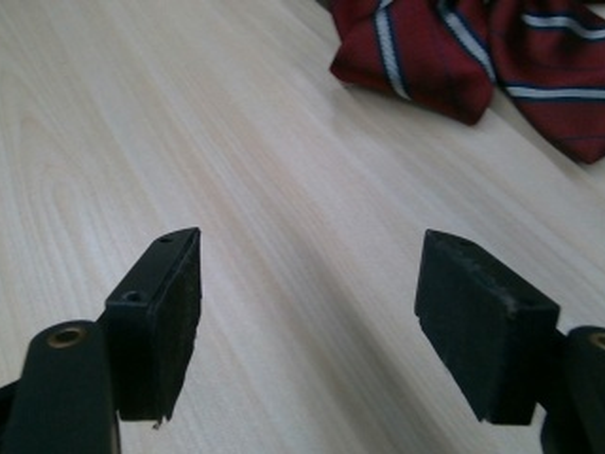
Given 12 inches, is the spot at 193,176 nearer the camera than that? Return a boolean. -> true
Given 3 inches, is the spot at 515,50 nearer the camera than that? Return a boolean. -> false
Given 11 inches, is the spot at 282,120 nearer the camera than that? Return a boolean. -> true
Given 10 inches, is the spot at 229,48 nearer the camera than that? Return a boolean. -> true
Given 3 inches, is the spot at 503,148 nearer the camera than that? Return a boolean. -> false
